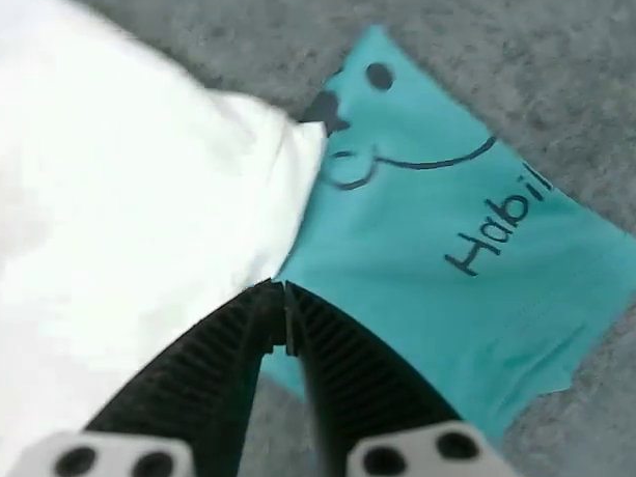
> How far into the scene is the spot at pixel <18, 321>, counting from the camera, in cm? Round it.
~20 centimetres
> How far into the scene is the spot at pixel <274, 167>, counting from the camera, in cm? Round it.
~18 centimetres
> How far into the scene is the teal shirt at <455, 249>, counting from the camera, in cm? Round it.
~20 centimetres
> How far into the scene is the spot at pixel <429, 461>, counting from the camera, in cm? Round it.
~7 centimetres
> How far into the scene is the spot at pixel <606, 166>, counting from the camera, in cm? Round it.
~23 centimetres
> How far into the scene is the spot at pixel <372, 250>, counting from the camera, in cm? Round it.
~19 centimetres
